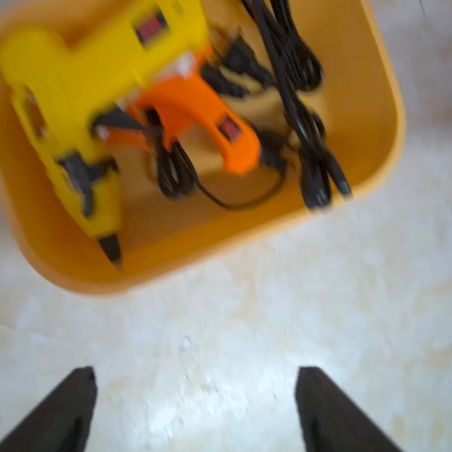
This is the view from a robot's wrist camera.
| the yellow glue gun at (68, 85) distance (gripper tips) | 14 cm. |
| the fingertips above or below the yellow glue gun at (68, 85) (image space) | Below. |
